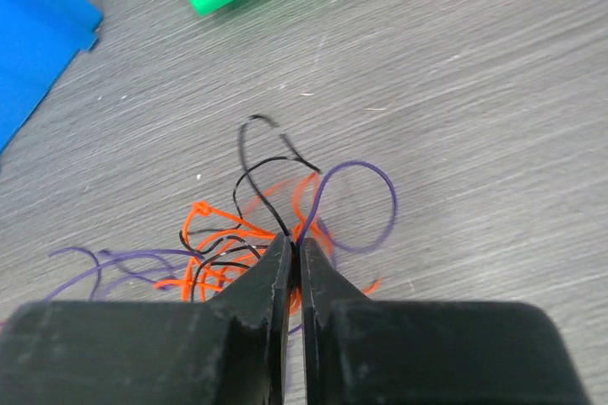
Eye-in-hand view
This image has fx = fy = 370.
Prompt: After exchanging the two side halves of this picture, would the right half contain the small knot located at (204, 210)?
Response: yes

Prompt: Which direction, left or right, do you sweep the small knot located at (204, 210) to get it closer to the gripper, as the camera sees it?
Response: right

